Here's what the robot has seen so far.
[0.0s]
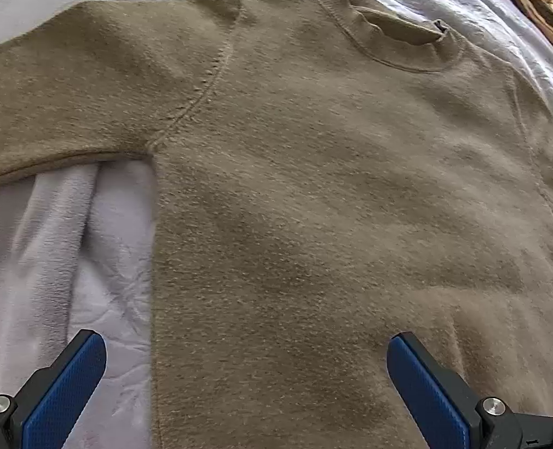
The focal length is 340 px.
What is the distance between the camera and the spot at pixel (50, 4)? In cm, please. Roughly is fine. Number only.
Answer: 23
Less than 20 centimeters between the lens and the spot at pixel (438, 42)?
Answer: Nope
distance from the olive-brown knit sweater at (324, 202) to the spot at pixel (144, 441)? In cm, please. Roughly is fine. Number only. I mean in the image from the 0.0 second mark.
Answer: 21
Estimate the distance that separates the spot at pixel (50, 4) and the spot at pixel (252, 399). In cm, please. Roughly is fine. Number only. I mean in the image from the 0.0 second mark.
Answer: 39
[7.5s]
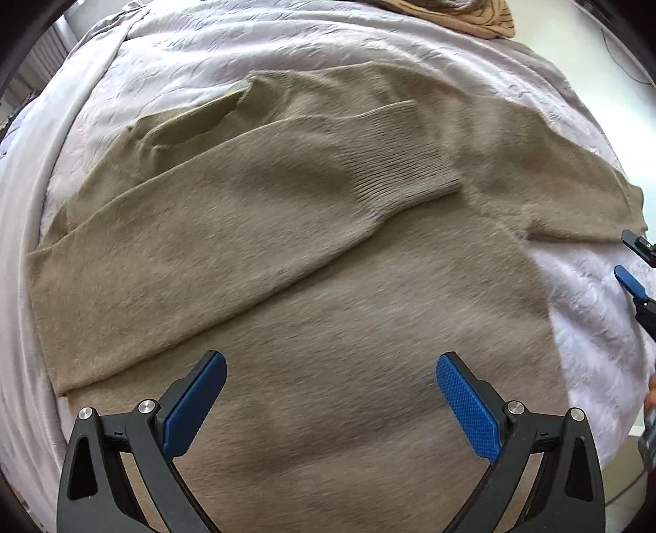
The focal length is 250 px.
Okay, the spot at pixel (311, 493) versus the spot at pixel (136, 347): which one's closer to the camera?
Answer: spot at pixel (311, 493)
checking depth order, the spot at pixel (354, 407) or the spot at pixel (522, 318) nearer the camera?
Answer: spot at pixel (354, 407)
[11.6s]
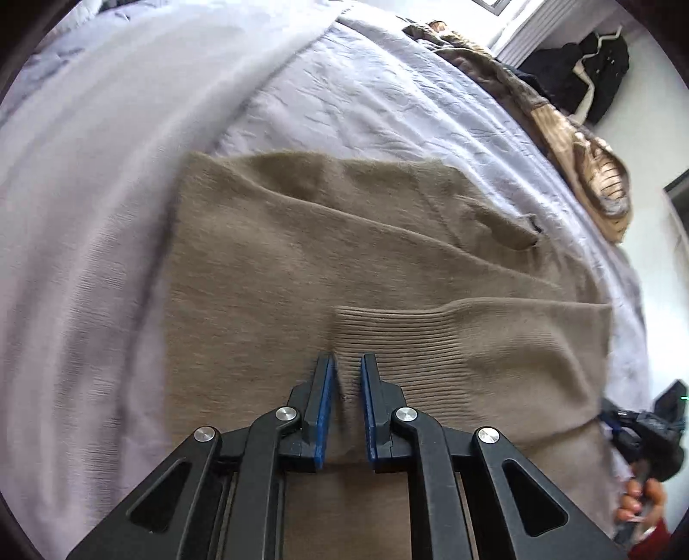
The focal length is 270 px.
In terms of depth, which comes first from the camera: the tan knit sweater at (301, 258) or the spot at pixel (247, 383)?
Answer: spot at pixel (247, 383)
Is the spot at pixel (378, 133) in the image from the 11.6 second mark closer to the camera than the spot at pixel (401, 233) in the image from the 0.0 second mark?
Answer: Yep
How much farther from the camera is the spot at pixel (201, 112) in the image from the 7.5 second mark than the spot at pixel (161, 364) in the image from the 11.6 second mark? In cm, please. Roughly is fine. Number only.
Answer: 5
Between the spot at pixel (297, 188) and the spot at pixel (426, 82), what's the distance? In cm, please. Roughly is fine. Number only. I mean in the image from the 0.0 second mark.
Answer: 20
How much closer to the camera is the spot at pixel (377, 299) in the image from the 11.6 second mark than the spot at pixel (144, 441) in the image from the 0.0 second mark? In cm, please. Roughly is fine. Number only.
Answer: 3
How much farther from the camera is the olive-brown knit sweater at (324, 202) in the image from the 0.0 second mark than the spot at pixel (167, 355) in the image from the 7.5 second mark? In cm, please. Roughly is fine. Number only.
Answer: 11
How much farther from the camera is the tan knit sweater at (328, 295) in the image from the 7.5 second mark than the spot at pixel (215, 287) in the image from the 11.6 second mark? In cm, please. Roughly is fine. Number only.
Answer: 3
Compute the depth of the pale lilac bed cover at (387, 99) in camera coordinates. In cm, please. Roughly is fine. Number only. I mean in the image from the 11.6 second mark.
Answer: 25
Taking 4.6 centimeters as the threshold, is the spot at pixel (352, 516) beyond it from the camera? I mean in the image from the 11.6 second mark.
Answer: Yep
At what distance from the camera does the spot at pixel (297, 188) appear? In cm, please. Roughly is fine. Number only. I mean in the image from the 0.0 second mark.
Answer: 24
